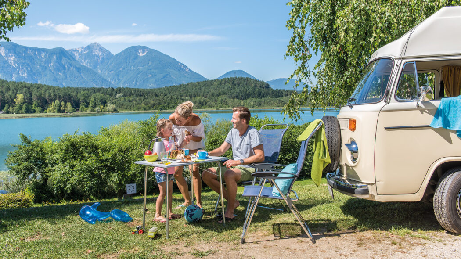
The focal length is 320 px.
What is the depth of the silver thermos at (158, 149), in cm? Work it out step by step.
Opposite edges: (158, 136), (158, 159)
Actual size across the view ≈ 29.6 cm
Size in the image = 159 − 136 = 23 px
Depth = focal length × actual size ÷ size in the image = 320 × 29.6 ÷ 23 = 411.8 cm
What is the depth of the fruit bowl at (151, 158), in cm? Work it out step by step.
Opposite edges: (143, 157), (158, 156)
Actual size across the view ≈ 18.1 cm
Size in the image = √((158 − 143)² + (157 − 156)²) = 15 px
Depth = focal length × actual size ÷ size in the image = 320 × 18.1 ÷ 15 = 386.1 cm
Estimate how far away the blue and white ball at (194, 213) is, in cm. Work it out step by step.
Opposite edges: (183, 214), (203, 214)
Actual size across the view ≈ 25.6 cm
Size in the image = 203 − 183 = 20 px
Depth = focal length × actual size ÷ size in the image = 320 × 25.6 ÷ 20 = 409.6 cm
